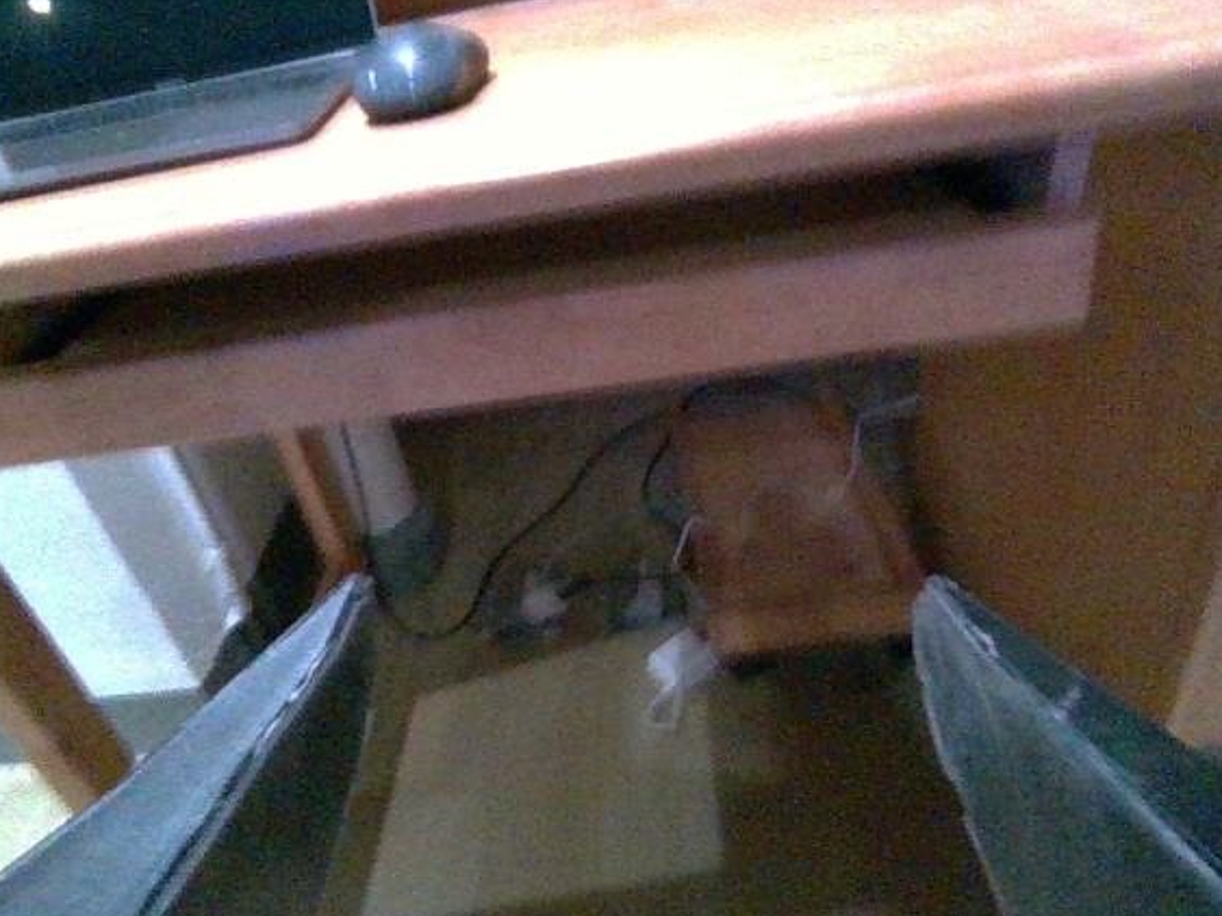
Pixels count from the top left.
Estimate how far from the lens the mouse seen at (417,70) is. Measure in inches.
16.5 in.
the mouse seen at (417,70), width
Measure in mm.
69 mm.
